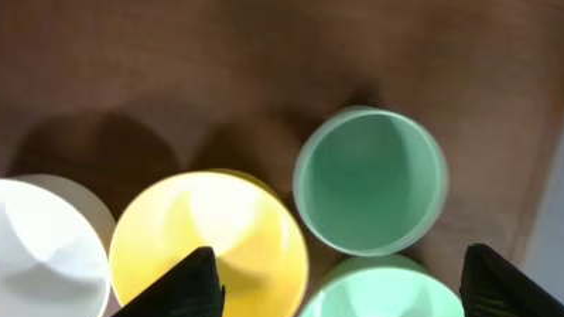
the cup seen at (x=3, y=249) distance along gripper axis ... 0.167 m.
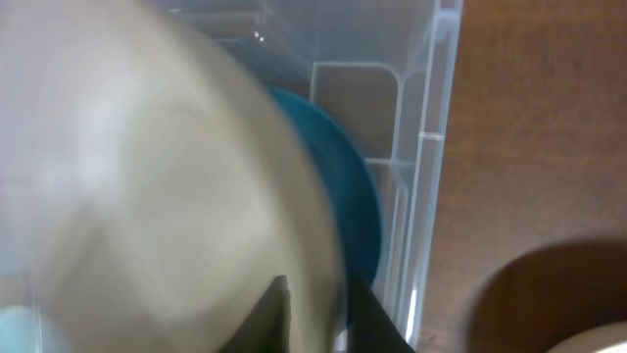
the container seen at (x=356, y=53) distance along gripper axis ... 0.192 m.
